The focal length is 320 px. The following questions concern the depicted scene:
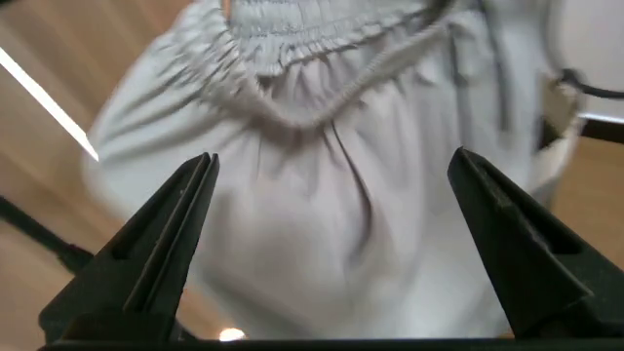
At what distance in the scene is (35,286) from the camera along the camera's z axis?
66.8 cm

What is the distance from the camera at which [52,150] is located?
61.1 centimetres

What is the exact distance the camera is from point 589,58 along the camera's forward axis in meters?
1.039

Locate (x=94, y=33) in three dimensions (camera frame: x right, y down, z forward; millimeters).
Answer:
(-406, -268, 592)

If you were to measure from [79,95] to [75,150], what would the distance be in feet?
0.367

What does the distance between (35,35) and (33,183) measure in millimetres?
276

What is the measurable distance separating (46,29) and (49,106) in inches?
5.30

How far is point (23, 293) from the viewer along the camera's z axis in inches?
25.91

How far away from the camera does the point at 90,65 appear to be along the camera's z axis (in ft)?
1.981

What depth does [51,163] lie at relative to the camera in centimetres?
61.6

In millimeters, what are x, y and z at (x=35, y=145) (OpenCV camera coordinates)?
(-518, -56, 592)

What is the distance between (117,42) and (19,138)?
25.3 cm

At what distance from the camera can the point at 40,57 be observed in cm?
55.6

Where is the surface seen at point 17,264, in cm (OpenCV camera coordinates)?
(-59.0, 18.2, 63.3)

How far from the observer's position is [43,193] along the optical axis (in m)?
0.627

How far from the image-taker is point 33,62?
55.2 cm

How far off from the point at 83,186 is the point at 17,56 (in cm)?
26.1

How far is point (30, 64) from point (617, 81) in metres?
1.590
